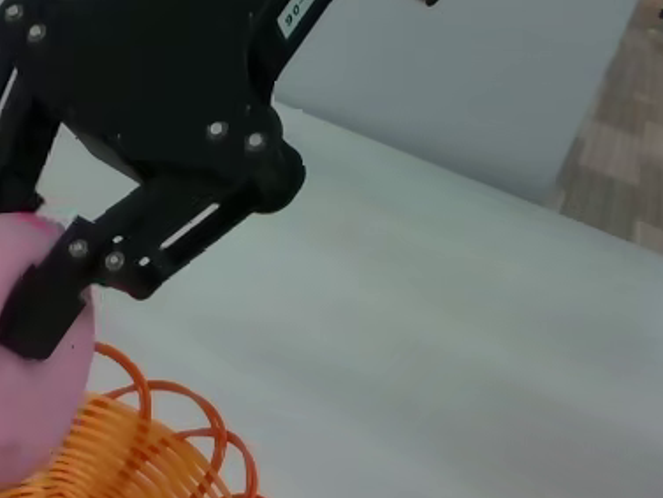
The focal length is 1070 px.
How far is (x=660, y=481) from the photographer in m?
0.511

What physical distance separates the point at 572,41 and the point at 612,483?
1.352ft

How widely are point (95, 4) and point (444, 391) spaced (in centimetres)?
32.9

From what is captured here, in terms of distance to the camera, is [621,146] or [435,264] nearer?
[435,264]

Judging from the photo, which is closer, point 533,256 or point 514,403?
point 514,403

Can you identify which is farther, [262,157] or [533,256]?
[533,256]

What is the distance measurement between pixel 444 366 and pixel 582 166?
8.436 ft

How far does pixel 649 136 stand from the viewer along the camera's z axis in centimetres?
358.8

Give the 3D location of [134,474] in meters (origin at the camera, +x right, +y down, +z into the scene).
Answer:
(-0.065, 0.074, 0.352)

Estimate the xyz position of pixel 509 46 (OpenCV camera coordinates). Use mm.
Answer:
(134, -154, 824)

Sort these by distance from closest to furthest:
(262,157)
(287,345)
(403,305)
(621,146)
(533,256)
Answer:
(262,157) → (287,345) → (403,305) → (533,256) → (621,146)

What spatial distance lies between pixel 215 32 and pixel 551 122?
2.108 ft

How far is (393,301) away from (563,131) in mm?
307

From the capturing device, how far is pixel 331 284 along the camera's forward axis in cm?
58.8

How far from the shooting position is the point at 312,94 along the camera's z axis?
877mm

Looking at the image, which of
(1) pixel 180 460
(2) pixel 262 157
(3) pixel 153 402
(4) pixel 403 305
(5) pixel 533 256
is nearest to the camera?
(2) pixel 262 157

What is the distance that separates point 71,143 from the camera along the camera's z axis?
25.52 inches

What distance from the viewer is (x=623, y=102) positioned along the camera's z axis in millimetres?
3896

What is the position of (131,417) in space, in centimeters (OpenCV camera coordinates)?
(-6.8, 5.8, 36.4)

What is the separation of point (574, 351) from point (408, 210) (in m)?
0.172

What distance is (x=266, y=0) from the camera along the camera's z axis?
0.743 feet

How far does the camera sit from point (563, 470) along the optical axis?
0.490 meters

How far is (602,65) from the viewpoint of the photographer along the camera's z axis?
81.2cm
